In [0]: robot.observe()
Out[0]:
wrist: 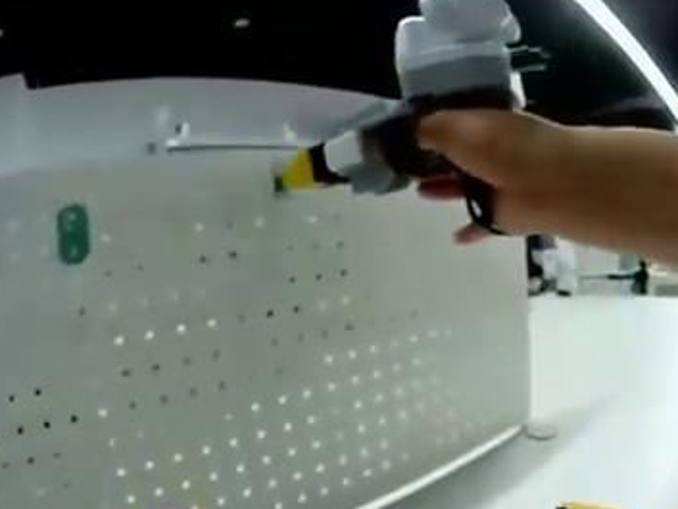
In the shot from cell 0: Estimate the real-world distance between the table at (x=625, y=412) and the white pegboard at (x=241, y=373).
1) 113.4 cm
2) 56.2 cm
2
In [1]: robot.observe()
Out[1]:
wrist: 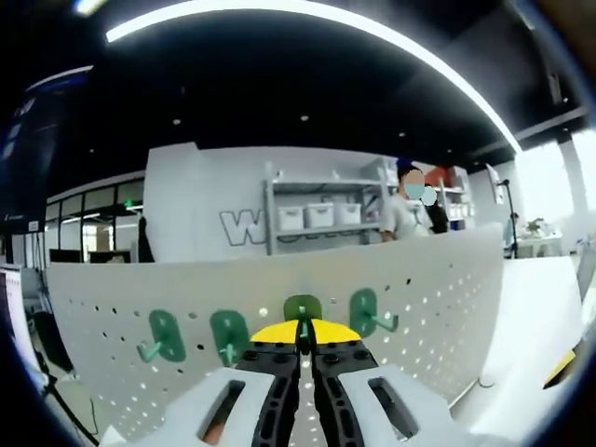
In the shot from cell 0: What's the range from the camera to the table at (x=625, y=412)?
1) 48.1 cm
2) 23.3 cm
1
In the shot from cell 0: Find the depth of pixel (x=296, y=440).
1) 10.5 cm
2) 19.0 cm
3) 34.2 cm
3
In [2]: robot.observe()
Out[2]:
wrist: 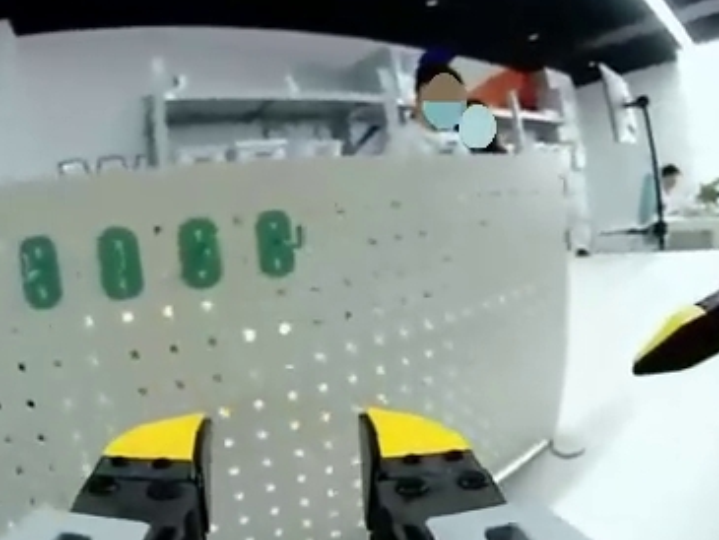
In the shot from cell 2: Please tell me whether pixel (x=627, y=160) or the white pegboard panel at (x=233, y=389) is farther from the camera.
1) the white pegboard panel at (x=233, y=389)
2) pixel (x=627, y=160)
2
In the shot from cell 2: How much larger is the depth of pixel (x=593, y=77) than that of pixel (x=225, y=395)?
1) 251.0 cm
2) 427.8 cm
2
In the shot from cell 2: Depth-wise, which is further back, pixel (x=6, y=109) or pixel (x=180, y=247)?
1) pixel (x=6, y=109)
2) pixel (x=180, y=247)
1
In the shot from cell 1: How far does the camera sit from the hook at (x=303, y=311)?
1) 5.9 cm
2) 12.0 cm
2
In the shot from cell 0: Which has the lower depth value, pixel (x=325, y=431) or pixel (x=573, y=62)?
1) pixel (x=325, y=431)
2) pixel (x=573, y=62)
1
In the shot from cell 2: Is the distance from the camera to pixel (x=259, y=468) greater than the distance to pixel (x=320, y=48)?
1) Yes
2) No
2
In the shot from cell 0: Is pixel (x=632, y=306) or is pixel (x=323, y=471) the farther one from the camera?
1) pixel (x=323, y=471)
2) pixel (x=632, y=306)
2
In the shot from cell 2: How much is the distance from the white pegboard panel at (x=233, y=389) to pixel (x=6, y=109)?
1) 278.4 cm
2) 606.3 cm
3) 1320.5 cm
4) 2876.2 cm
1
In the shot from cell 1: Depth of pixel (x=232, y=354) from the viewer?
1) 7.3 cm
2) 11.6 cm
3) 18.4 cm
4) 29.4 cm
2
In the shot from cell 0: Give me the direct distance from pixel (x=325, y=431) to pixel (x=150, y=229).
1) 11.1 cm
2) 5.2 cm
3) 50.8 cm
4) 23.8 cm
4
